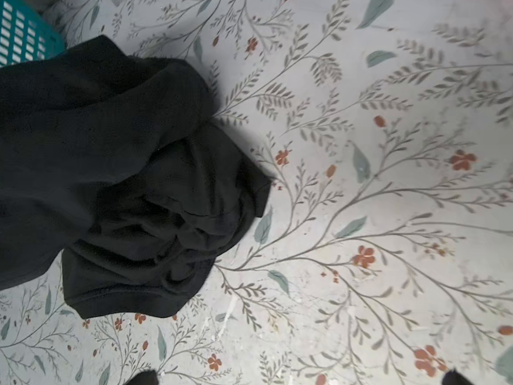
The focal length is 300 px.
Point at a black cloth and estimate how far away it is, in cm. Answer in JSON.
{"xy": [46, 154], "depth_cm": 18.4}
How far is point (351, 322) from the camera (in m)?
0.219
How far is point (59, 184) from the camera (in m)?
0.195
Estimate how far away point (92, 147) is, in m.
0.195
